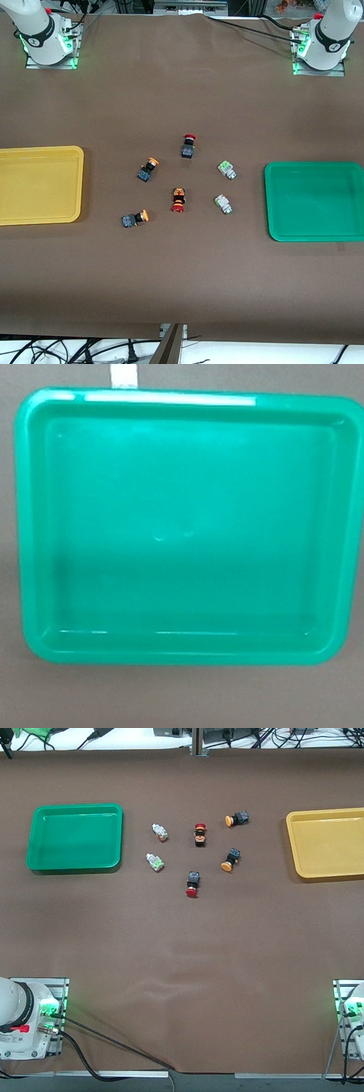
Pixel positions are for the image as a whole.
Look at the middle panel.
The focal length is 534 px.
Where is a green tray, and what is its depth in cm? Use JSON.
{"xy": [196, 527], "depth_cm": 54.0}
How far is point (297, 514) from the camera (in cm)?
54.1
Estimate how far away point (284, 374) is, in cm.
50.0
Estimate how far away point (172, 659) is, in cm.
54.6
